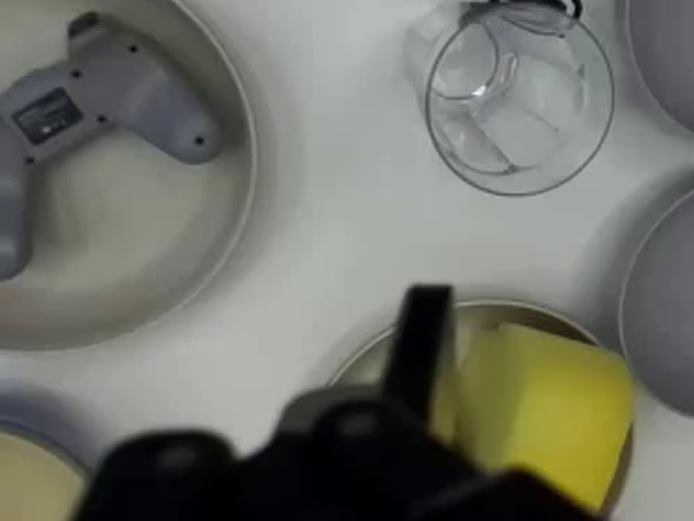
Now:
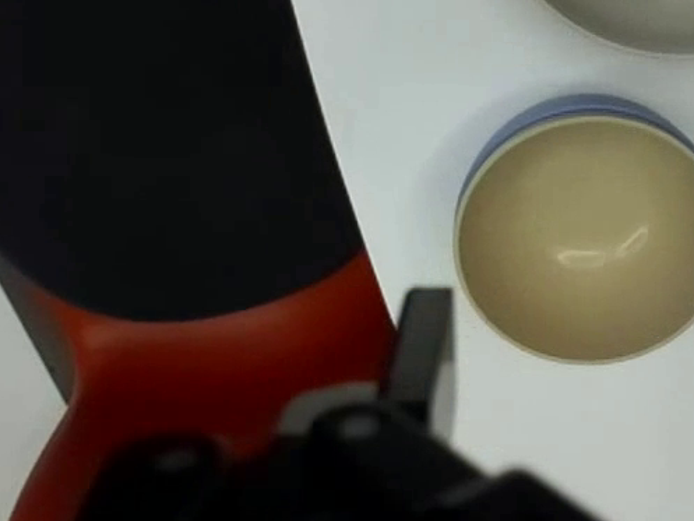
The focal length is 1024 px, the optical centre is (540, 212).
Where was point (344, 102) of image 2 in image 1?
out of view
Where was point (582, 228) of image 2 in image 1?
out of view
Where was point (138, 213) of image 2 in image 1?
out of view
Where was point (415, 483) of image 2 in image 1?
on the gripper
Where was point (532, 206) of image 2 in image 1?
out of view
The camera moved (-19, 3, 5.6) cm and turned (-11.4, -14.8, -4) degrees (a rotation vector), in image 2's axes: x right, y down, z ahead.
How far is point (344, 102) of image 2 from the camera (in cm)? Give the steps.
Match in image 1: out of view, so can't triangulate
Depth ~ 61.0 cm
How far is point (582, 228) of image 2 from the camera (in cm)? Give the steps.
Match in image 1: out of view, so can't triangulate
Depth ~ 62.3 cm
